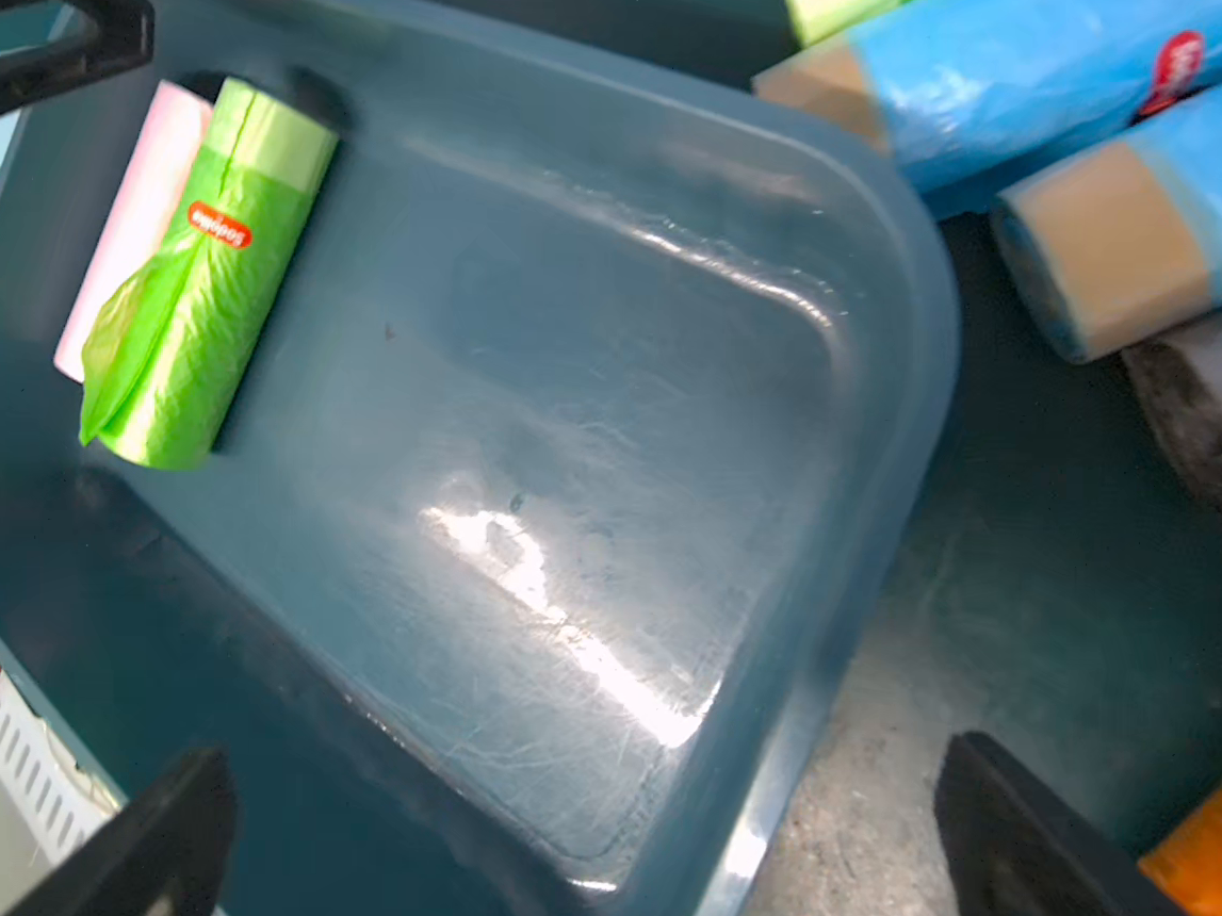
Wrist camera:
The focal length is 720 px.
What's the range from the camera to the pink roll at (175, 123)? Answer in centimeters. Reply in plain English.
The depth of the pink roll at (175, 123) is 30.2 centimeters.
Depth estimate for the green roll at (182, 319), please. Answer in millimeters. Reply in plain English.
The depth of the green roll at (182, 319) is 281 millimeters.
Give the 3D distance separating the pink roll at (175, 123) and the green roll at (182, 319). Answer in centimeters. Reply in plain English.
From the pink roll at (175, 123) to the green roll at (182, 319) it is 8.3 centimeters.
